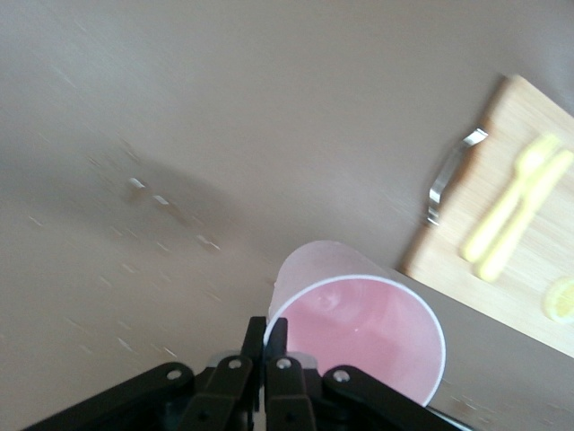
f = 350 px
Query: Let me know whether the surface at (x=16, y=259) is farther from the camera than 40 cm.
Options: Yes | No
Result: No
